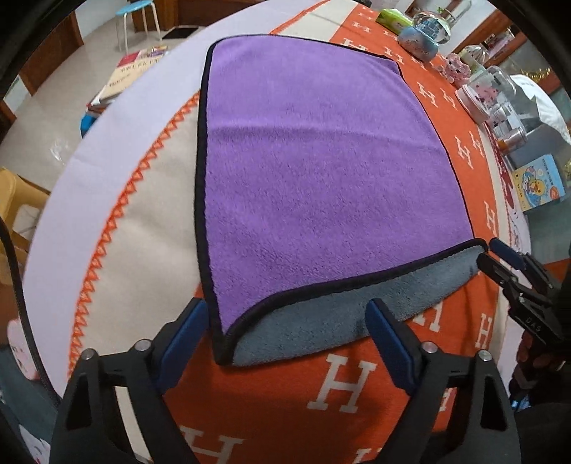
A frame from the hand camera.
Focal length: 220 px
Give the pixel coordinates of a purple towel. (x=321, y=178)
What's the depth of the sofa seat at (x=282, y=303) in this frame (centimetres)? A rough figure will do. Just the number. Not visible.
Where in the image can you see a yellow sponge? Not in the image.
